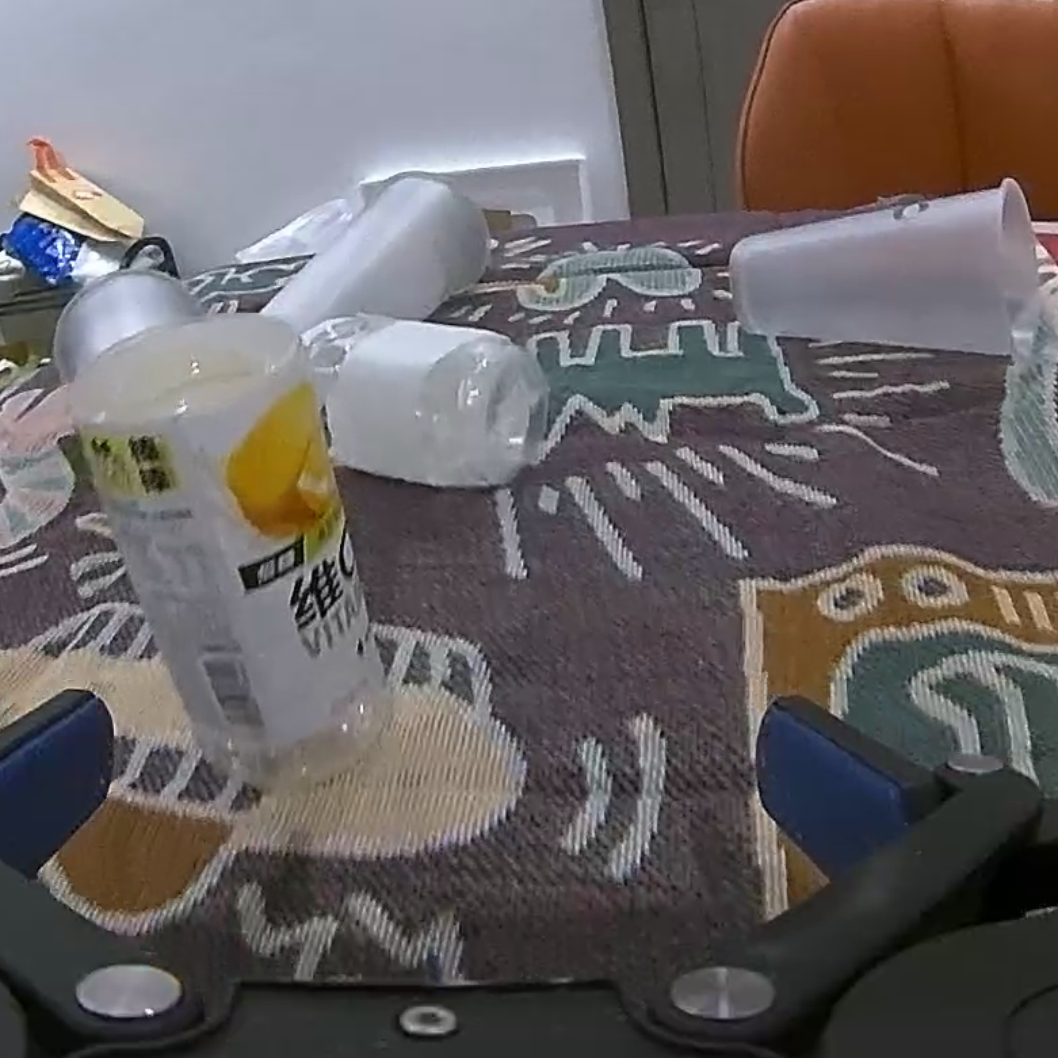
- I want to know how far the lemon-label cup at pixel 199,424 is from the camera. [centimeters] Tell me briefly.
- The lemon-label cup at pixel 199,424 is at a depth of 22.5 cm.
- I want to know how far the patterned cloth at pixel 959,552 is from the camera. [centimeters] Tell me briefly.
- The patterned cloth at pixel 959,552 is at a depth of 31.5 cm.
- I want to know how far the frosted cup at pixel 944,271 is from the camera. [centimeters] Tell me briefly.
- The frosted cup at pixel 944,271 is at a depth of 41.7 cm.
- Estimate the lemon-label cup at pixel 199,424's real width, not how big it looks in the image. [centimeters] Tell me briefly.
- The breadth of the lemon-label cup at pixel 199,424 is about 5.7 cm.
